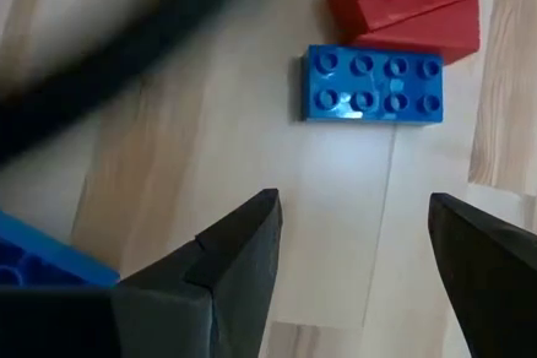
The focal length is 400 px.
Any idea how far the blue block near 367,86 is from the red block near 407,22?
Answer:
Roughly 33 mm.
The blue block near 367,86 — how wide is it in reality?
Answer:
Roughly 32 mm.
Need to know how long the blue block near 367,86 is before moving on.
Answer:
Roughly 65 mm.
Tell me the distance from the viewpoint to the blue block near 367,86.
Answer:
Roughly 179 mm.
